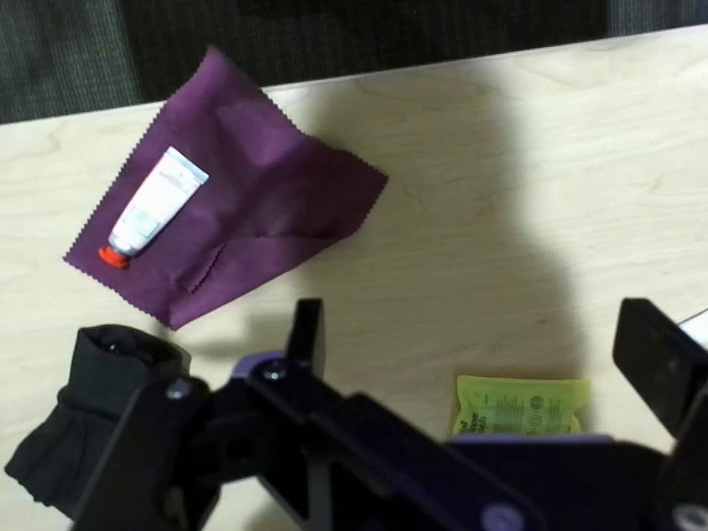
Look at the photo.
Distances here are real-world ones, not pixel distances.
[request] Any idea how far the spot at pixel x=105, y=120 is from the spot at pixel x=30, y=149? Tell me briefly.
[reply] 5.2cm or so.
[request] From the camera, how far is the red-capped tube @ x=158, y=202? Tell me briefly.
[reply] It's roughly 35.6cm from the lens.
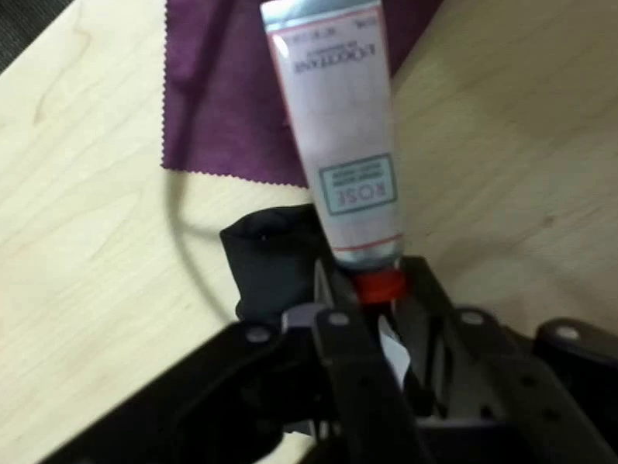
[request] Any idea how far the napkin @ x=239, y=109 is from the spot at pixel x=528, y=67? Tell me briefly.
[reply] 14.3cm or so.
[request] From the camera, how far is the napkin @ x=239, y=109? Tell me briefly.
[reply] It's roughly 29.1cm from the lens.
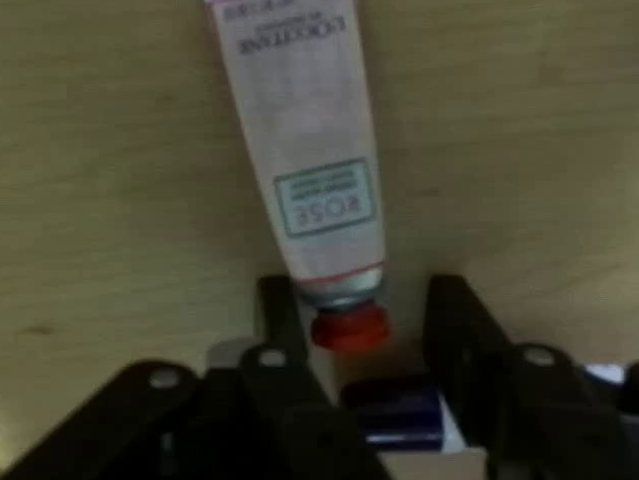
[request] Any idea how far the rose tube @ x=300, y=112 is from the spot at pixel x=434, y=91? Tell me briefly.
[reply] 3.1cm or so.
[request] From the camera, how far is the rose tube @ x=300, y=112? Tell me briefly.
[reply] It's roughly 15.1cm from the lens.
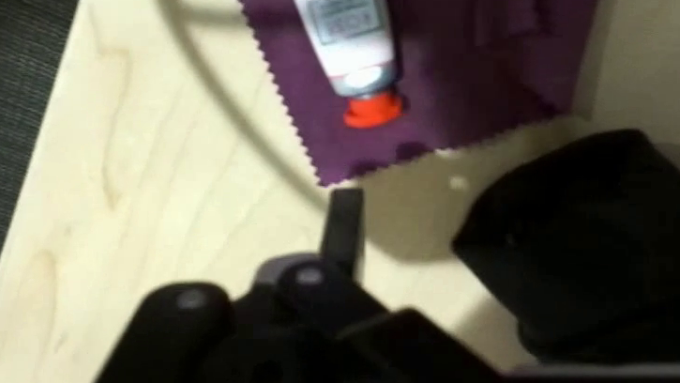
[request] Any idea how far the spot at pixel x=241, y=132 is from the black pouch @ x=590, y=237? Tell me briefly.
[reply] 11.3cm or so.
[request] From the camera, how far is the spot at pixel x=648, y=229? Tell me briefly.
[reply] It's roughly 19.5cm from the lens.
